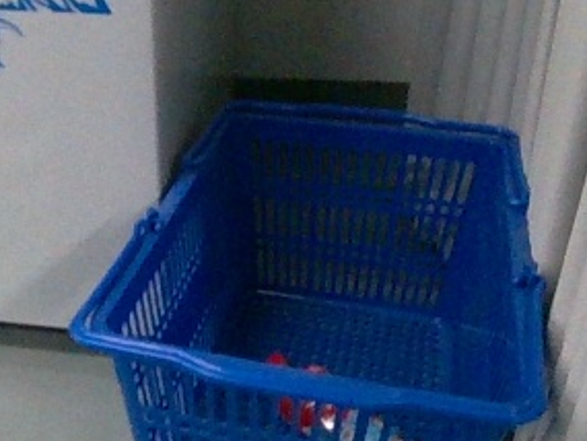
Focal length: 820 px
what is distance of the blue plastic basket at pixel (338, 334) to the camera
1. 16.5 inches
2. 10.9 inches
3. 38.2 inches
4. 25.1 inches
3
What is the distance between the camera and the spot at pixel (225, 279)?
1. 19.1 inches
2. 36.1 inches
2
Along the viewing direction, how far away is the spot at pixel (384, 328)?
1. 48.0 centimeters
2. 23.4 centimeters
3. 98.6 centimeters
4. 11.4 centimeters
3
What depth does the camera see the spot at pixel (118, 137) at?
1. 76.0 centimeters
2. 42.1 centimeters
1
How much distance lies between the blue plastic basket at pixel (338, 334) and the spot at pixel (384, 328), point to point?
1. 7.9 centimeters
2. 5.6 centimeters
2
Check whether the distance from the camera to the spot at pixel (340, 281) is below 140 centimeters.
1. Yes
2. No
1
